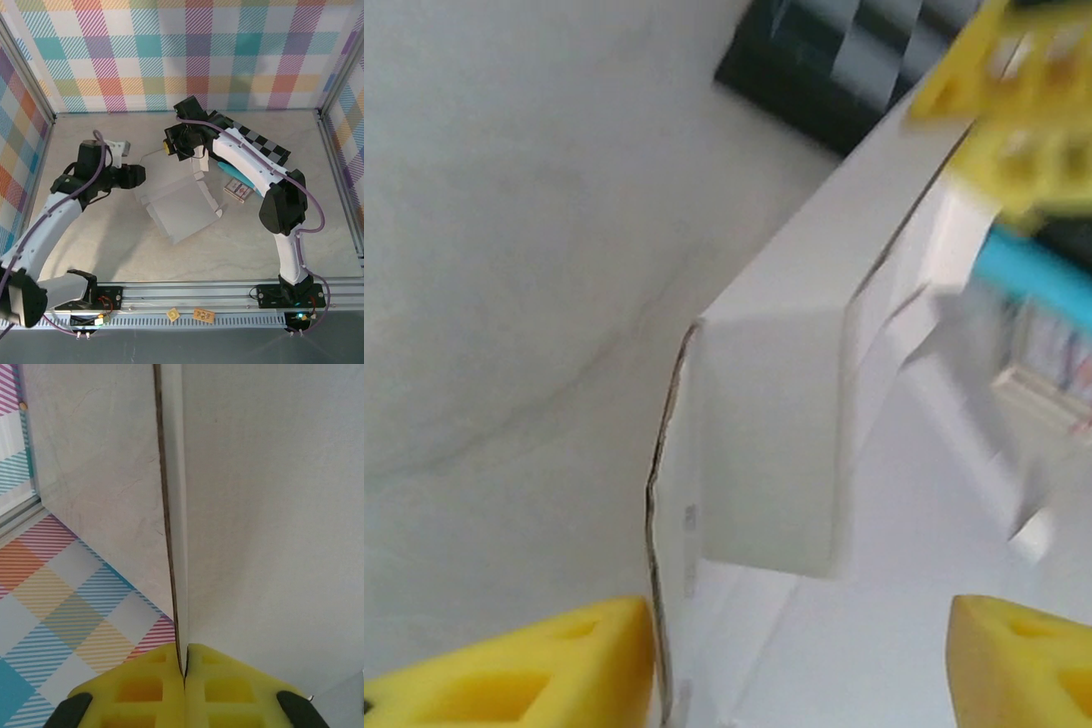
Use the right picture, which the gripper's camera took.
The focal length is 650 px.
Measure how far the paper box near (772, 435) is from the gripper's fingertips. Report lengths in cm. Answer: The Euclidean distance from the gripper fingertips to the paper box near (772, 435) is 2.8 cm.
